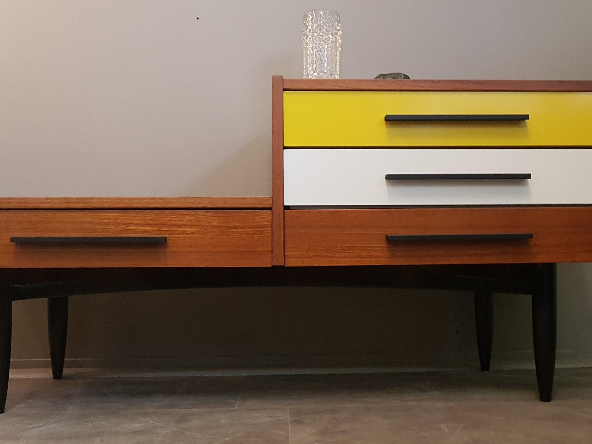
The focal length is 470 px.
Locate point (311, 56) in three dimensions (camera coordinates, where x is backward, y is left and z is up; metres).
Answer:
(-1.21, -0.04, 0.43)

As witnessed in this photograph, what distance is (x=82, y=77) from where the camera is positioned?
4.41 feet

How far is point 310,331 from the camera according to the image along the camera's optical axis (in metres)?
1.36

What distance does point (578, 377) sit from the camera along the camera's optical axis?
1293mm

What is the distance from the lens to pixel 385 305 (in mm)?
1387

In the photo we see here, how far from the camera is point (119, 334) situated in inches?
52.0

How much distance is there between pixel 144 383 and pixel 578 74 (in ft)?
5.08

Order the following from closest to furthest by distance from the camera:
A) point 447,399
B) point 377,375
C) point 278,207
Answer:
point 278,207 → point 447,399 → point 377,375

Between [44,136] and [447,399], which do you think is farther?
[44,136]

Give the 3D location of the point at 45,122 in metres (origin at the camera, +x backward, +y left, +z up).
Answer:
(-1.33, 0.73, 0.29)

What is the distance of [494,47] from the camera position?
4.75 ft

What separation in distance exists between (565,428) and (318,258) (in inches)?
22.4

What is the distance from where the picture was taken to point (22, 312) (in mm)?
1312

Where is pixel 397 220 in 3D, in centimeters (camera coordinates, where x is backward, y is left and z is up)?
(-90, -19, 0)

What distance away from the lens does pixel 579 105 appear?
958 mm

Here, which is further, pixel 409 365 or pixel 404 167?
pixel 409 365

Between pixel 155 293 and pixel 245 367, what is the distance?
1.10 ft

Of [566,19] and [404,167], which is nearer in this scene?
[404,167]

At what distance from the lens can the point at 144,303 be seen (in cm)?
134

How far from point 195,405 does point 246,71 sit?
3.04 feet

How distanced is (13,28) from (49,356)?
970 mm

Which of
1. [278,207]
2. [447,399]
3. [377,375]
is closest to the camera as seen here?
[278,207]

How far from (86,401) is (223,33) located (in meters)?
1.06
